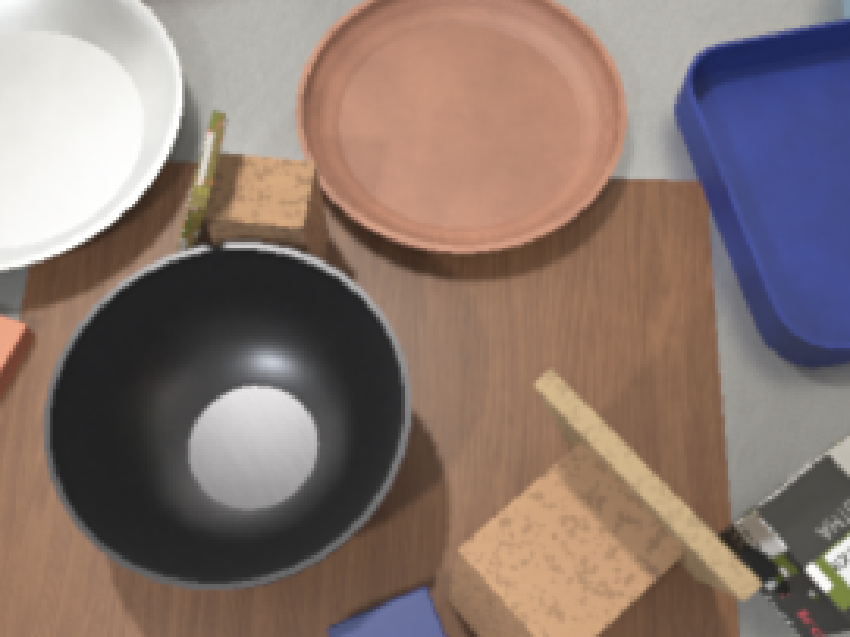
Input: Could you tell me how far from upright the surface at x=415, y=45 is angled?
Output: 88°
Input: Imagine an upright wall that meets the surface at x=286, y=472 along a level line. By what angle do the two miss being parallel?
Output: 90°
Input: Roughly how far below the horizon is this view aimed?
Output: 65°
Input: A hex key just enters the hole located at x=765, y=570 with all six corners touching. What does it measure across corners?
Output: 0.031 meters
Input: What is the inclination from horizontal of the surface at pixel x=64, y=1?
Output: 41°
